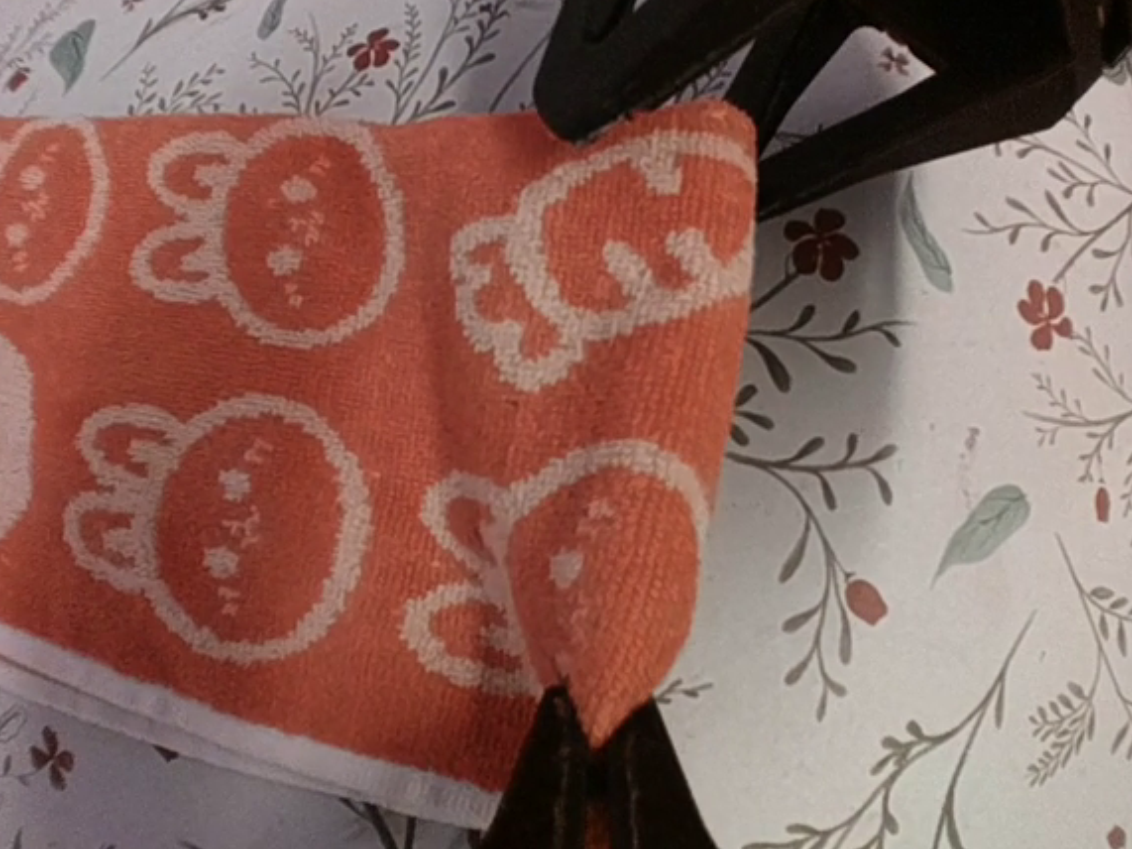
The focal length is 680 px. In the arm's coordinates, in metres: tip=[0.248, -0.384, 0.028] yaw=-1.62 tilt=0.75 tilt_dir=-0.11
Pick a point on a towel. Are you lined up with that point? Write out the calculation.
Towel: pixel (324, 419)
Where the gripper would land, going straight down: (591, 687)
Gap right in the picture ≈ -0.048 m
Gap up in the picture ≈ 0.048 m
Picture right, in the arm's axes = (cos(yaw), sin(yaw)) = (cos(-1.62), sin(-1.62)) = (-0.049, -0.999)
Picture up, in the arm's axes = (-sin(yaw), cos(yaw)) = (0.999, -0.049)
Move = gap right × picture right + gap up × picture up = -0.048 × (-0.049, -0.999) + 0.048 × (0.999, -0.049) = (0.050, 0.046) m
New position = tip + move = (0.248, -0.384) + (0.050, 0.046) = (0.298, -0.338) m
Length of the move = √(0.050² + 0.046²) = 0.068 m
Lined up (within 0.02 m)? 0.068 ≥ 0.02, so no
